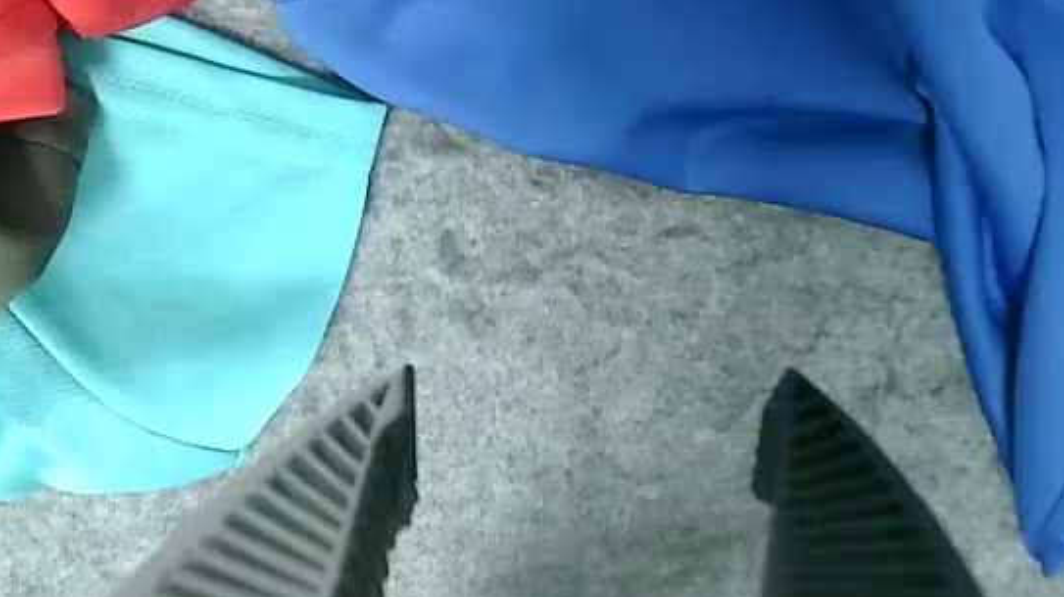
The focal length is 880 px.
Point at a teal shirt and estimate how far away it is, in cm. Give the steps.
Position in the image: (163, 310)
Edges: (24, 493), (273, 58)
Size in the image = √((273 - 24)² + (493 - 58)²) = 501 px
True size ≈ 12.7 cm
Depth = focal length · true size / size in the image = 880 · 12.7 / 501 = 22.3 cm
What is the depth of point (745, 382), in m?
0.241
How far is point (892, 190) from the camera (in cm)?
21.9
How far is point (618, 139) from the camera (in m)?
0.218
